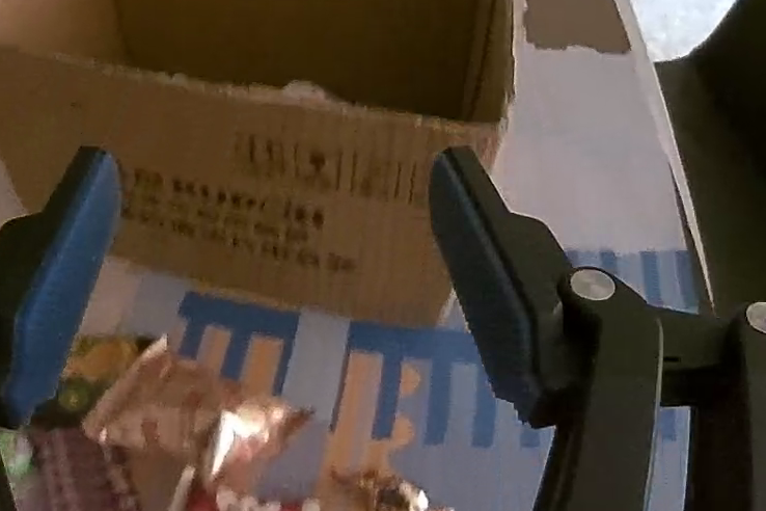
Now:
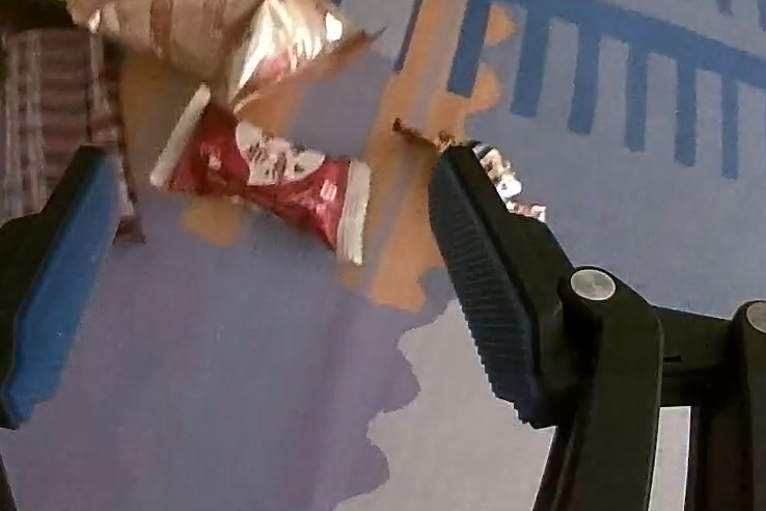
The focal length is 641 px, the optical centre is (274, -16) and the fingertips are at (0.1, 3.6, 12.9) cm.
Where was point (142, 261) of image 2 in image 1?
out of view
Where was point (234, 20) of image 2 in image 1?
[202, 431]
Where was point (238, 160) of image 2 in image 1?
out of view
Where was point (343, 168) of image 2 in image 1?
[296, 510]
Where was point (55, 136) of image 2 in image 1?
[88, 506]
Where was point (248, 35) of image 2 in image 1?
[213, 442]
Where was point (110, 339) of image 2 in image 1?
out of view
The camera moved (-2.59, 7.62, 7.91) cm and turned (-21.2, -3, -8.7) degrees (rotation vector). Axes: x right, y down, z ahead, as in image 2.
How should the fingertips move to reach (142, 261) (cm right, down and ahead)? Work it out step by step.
Match in image 1: out of view, so can't triangulate
Estimated depth ≈ 17.7 cm
Right of the camera ≈ -4.0 cm
Down from the camera ≈ 8.3 cm
From the fingertips = (right, down, depth) - fingertips = (-4.0, 8.3, 17.7) - (0.1, 3.6, 12.9) = (-4.1, 4.7, 4.8) cm
Between the fingers? no
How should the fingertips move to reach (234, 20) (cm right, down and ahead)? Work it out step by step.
Match in image 1: (202, 431)
Lens distortion: too large to triangulate
Estimated depth ≈ 18.4 cm
Right of the camera = (x - centre x) × depth / focal length = (234 - 274) × 18.4 / 641 = -1.1 cm
Down from the camera = (y - centre y) × depth / focal length = (20 - (-16)) × 18.4 / 641 = 1.0 cm
From the fingertips = (right, down, depth) - fingertips = (-1.1, 1.0, 18.4) - (0.1, 3.6, 12.9) = (-1.2, -2.6, 5.5) cm
Between the fingers? no
